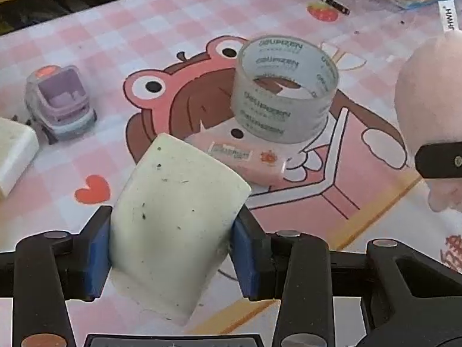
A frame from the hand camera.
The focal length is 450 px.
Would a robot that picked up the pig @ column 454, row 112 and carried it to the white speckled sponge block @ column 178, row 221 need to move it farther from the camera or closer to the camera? Closer.
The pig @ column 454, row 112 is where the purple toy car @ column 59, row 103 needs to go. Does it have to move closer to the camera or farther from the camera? Closer.
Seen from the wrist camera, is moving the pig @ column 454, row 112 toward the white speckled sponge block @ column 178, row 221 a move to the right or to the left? Left.
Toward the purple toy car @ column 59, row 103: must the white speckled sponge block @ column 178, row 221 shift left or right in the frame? Left.
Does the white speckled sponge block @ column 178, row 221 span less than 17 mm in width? Nope.
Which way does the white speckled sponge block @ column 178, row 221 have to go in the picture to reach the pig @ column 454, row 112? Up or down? Up.
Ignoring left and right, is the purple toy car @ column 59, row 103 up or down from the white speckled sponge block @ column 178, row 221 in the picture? Up.
